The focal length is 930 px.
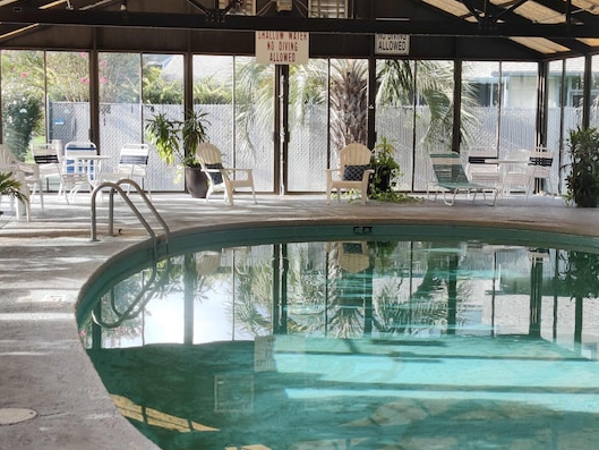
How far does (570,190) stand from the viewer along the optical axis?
46.2ft

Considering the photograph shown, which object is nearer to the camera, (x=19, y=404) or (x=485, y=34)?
(x=19, y=404)

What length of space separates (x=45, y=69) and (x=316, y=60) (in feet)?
14.5

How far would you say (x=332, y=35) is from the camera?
15427 millimetres

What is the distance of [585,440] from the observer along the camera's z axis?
4481 mm

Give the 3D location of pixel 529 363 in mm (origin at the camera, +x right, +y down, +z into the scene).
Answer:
(1471, 884, 5929)

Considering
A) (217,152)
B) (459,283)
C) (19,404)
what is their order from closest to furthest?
(19,404), (459,283), (217,152)

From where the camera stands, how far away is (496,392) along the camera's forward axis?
17.3 feet

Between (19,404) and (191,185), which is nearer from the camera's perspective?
(19,404)

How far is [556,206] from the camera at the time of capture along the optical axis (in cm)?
1367

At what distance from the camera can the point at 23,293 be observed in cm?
641

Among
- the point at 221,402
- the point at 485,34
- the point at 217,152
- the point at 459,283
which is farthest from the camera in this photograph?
the point at 217,152

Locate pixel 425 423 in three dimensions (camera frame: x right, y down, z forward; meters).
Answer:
(0.63, 1.00, 4.67)

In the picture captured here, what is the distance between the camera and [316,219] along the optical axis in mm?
11550

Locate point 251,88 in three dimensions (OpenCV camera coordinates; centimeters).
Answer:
(-79, -225, 1540)

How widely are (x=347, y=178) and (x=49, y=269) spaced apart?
6852 mm

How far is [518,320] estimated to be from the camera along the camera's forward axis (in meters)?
7.18

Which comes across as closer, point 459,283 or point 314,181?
point 459,283

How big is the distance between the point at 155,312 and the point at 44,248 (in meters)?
1.89

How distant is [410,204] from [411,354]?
7915mm

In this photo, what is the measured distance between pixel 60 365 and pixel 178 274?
4289mm

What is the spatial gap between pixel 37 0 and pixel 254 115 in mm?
4006

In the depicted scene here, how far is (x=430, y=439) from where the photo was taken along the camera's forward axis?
443 centimetres
